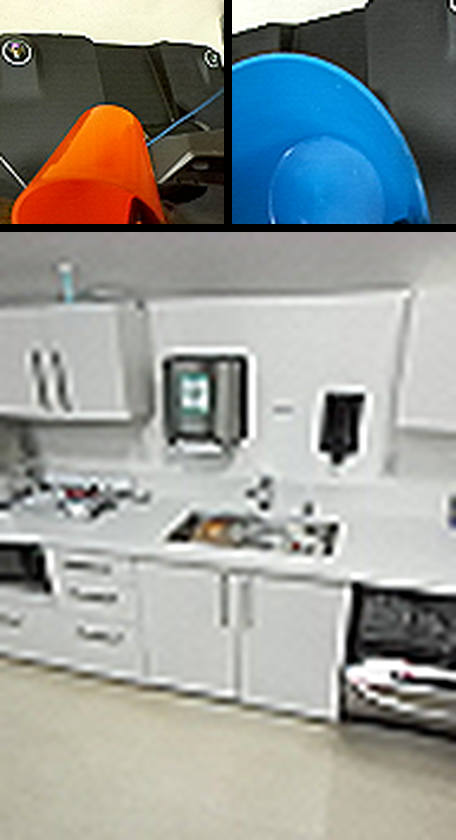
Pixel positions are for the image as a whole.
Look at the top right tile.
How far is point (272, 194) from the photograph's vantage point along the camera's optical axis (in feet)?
0.66

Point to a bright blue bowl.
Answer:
(287, 162)

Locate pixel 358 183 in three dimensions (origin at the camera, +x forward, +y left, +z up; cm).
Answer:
(17.5, -1.0, -4.9)

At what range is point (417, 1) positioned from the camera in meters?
0.43

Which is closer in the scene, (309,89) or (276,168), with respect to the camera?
(309,89)

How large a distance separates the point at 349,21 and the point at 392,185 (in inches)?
17.90

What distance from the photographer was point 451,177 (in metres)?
0.36

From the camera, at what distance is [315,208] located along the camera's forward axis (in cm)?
18.4

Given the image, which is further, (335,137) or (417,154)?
(417,154)

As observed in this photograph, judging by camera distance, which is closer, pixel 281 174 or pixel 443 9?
pixel 281 174

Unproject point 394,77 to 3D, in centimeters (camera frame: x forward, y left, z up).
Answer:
(42.5, -8.6, 5.7)

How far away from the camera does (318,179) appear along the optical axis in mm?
187

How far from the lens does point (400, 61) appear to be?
426 millimetres

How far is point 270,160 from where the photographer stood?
197mm

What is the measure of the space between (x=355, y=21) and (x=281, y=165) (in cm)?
40.4

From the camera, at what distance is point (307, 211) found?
186 mm

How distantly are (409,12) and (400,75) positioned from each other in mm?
110

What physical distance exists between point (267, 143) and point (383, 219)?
0.10 m
